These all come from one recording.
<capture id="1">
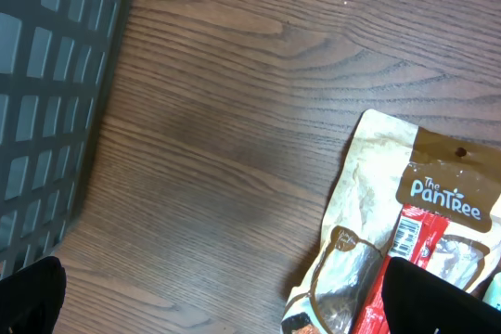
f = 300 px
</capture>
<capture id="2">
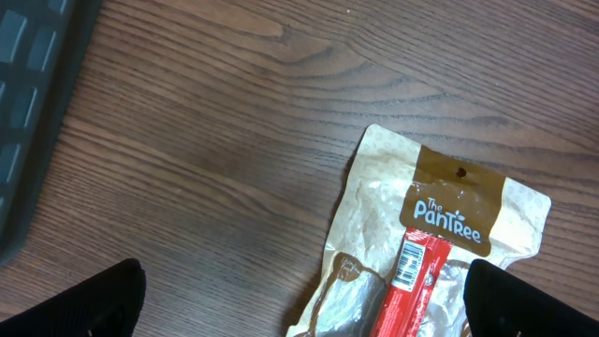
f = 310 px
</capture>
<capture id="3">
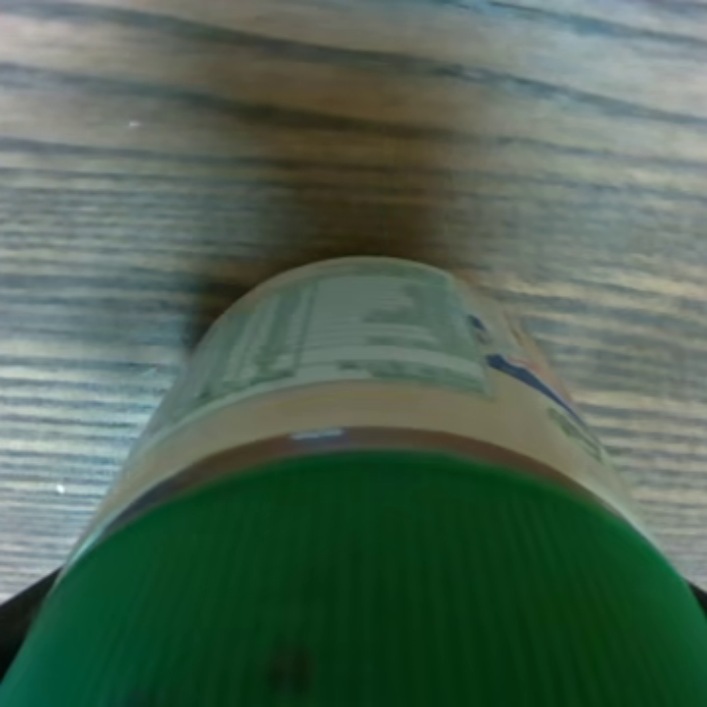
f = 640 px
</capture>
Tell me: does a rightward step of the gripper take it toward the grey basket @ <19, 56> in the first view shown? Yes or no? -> no
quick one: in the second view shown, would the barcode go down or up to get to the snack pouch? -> up
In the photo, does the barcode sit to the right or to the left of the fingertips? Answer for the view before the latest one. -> right
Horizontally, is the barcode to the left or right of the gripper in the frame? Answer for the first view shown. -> right
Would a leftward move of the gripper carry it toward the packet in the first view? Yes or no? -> no
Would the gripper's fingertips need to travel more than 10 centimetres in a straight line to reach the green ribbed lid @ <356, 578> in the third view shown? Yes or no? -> no
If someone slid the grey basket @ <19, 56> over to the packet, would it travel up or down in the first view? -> down
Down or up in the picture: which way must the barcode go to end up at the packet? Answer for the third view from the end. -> up
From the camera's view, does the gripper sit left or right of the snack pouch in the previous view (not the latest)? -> left
